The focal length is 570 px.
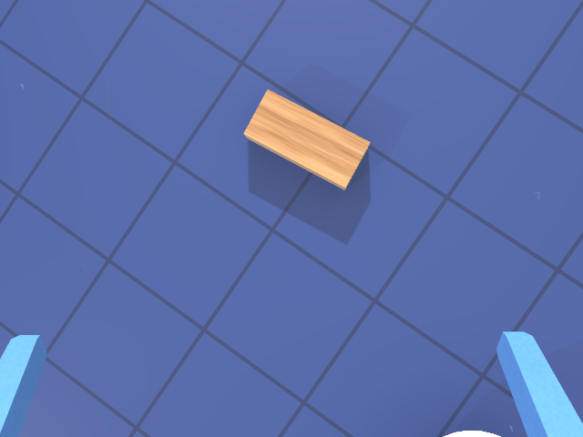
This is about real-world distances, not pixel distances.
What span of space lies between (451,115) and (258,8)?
0.271 ft

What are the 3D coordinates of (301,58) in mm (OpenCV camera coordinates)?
(4, -60, 215)

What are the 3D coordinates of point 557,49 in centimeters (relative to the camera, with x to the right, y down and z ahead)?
(9.5, -6.0, 20.9)

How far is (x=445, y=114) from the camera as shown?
0.691ft

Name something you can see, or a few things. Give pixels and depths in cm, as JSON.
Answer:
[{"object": "block", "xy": [306, 139], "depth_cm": 20.3}]

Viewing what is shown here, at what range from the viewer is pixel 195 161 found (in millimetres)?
217

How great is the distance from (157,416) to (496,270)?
0.446ft

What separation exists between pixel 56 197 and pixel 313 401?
126 millimetres

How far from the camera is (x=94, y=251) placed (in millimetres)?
218

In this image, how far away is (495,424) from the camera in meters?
0.21

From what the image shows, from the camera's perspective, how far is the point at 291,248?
0.21 metres

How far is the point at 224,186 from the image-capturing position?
0.22m

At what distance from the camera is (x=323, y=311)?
0.693 ft

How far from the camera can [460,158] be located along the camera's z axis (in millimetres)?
210

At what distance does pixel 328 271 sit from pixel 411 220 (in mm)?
35
